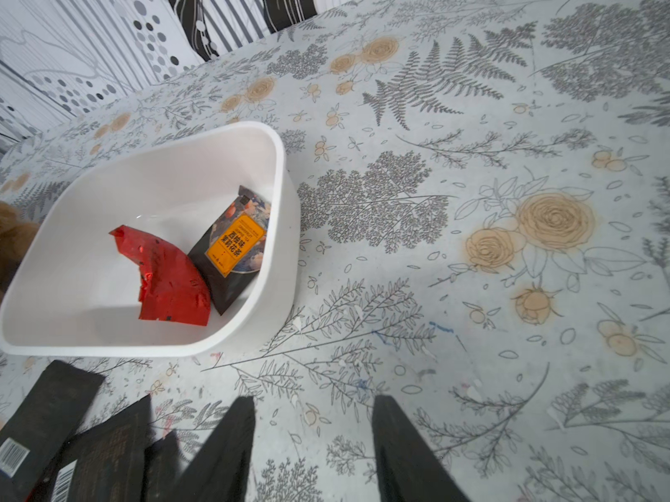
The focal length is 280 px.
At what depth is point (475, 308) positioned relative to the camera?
17.8 cm

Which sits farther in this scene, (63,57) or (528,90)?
(63,57)

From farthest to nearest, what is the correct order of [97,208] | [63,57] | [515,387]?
[63,57] > [97,208] > [515,387]

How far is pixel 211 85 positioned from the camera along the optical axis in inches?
15.14

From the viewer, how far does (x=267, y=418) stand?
18.1cm

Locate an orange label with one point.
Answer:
(233, 247)

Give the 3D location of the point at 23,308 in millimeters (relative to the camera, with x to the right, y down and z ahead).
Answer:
(-259, 44, 213)

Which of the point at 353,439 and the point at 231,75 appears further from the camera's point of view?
the point at 231,75

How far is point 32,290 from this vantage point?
222 mm

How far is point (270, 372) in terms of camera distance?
7.62 inches

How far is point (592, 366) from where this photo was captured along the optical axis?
0.504ft

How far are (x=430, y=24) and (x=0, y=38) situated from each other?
62.2cm

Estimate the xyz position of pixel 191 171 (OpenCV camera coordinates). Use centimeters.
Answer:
(-13.4, -6.9, 25.2)

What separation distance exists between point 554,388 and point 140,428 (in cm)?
26.5

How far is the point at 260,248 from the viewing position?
0.23m

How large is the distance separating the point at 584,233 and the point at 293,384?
7.86 inches

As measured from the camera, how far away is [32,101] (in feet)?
1.54

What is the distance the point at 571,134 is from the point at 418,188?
10.6 centimetres
